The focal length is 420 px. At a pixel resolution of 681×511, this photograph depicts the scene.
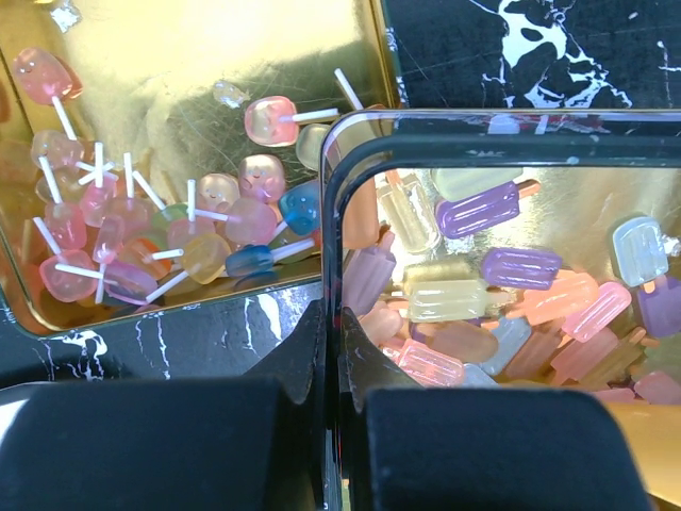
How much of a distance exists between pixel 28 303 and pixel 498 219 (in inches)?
8.07

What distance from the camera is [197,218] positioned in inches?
7.46

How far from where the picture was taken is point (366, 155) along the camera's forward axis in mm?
106

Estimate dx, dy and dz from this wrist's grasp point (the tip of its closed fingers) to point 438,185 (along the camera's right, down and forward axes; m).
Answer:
(0.035, -0.045, -0.006)

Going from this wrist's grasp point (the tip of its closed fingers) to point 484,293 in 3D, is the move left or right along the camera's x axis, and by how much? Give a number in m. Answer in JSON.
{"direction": "right", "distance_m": 0.056}

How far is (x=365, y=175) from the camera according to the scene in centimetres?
10.8

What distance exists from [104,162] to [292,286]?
0.11 metres

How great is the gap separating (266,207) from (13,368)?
17.3 cm

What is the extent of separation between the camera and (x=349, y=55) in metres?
0.19

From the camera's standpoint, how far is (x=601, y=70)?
0.18m

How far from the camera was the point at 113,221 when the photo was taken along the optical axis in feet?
0.63

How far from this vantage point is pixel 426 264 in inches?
6.00

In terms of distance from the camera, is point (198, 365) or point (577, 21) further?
point (198, 365)

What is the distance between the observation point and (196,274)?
0.604 feet

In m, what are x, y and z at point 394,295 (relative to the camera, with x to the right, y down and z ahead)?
(0.019, 0.013, 0.153)

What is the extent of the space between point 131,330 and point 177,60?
0.14 metres

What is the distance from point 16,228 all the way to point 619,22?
28.6cm

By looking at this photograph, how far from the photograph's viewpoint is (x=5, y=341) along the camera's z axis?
0.22m

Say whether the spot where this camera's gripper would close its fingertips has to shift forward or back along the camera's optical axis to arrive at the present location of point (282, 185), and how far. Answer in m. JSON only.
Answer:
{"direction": "forward", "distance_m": 0.044}

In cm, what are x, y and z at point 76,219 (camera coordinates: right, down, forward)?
(-12.4, -1.8, 19.2)

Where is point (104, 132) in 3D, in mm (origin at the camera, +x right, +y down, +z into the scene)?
(-114, -61, 198)

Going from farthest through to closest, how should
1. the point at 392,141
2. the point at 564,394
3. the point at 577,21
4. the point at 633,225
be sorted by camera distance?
the point at 577,21 > the point at 633,225 > the point at 392,141 > the point at 564,394

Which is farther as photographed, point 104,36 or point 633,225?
point 104,36

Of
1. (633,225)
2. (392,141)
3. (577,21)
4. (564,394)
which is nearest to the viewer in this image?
(564,394)

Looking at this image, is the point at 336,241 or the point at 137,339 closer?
the point at 336,241

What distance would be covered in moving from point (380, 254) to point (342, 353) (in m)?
0.05

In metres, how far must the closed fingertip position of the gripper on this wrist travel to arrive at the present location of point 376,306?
0.01
